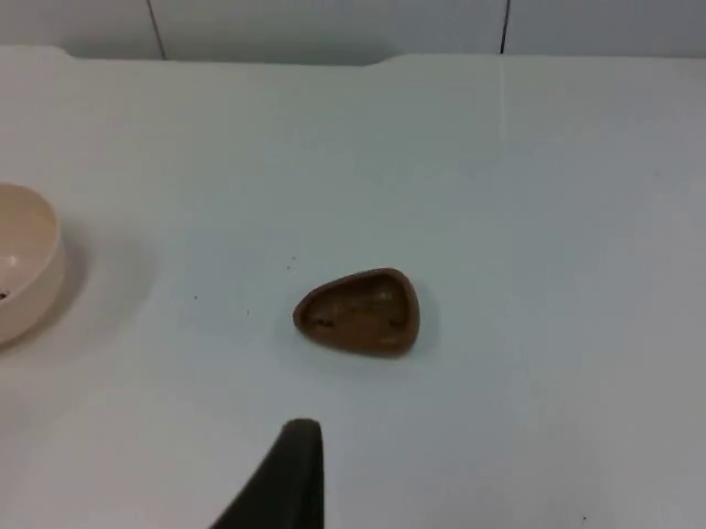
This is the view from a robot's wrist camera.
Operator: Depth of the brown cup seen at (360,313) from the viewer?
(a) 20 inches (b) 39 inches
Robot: (a)
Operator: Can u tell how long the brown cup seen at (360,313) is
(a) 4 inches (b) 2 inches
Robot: (a)
